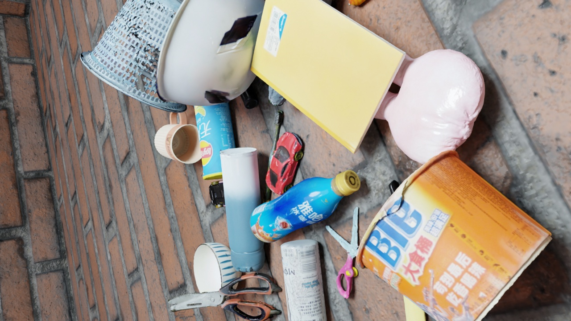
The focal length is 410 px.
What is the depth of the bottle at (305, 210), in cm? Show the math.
Edges: (251, 227), (360, 179)
Physical size parallel to the image plane ≈ 17.7 cm
Apparent size = √((360 − 251)² + (227 − 179)²) = 119 px
Depth = focal length × physical size ÷ apparent size = 410 × 17.7 ÷ 119 = 61.0 cm
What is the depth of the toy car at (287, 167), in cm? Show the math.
Edges: (295, 133), (273, 192)
Physical size parallel to the image plane ≈ 10.2 cm
Apparent size = √((295 − 273)² + (192 − 133)²) = 63 px
Depth = focal length × physical size ÷ apparent size = 410 × 10.2 ÷ 63 = 66.4 cm
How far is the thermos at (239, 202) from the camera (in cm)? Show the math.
Edges: (238, 147), (248, 272)
Physical size parallel to the image plane ≈ 21.9 cm
Apparent size = √((248 − 238)² + (272 − 147)²) = 125 px
Depth = focal length × physical size ÷ apparent size = 410 × 21.9 ÷ 125 = 71.8 cm
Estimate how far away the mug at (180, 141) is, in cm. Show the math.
Edges: (183, 112), (183, 163)
Physical size parallel to the image plane ≈ 11.3 cm
Apparent size = 163 − 112 = 51 px
Depth = focal length × physical size ÷ apparent size = 410 × 11.3 ÷ 51 = 90.8 cm
